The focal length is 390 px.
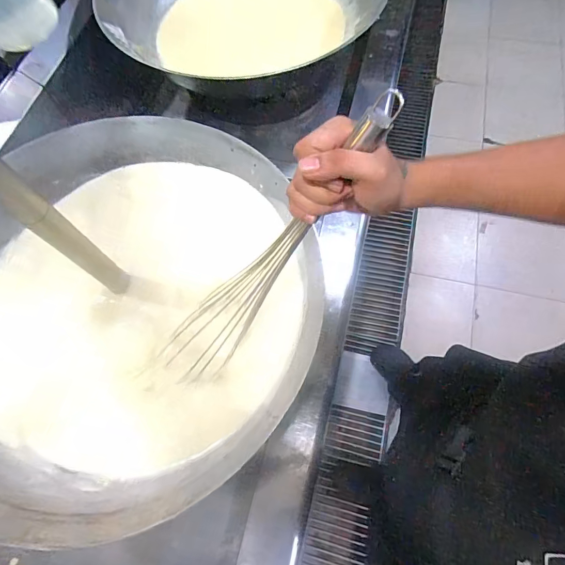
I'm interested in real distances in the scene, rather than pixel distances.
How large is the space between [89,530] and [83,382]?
0.750 feet

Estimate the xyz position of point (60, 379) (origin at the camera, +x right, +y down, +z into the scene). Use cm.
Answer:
(-36.4, 15.9, 65.3)

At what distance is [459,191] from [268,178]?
0.387 metres

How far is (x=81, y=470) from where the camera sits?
599mm

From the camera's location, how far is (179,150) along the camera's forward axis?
0.756 meters

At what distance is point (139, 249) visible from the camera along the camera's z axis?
0.716m

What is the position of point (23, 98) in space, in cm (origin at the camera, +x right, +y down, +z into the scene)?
(-56.5, -40.2, 85.2)

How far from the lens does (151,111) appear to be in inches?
38.53

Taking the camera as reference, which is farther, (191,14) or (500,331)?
(500,331)

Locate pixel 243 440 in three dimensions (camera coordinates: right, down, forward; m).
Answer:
(-0.052, 0.211, 0.529)

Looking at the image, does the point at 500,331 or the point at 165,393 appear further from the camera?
the point at 500,331

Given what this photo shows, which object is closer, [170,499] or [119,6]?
[170,499]

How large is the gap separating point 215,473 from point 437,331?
135.2 cm

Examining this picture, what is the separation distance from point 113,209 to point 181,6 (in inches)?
30.37

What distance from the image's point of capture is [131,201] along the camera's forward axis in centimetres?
74.6

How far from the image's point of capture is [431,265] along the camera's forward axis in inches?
63.39

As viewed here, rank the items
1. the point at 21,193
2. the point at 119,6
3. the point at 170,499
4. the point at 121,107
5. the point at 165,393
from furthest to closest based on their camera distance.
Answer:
1. the point at 119,6
2. the point at 121,107
3. the point at 165,393
4. the point at 170,499
5. the point at 21,193

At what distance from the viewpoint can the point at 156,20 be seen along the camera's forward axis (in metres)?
1.113

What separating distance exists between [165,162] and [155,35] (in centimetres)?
63.1

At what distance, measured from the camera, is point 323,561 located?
68.1 cm

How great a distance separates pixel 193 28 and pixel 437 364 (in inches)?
47.10

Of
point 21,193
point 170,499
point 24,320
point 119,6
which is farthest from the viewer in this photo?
point 119,6

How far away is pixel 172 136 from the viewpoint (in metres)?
0.738
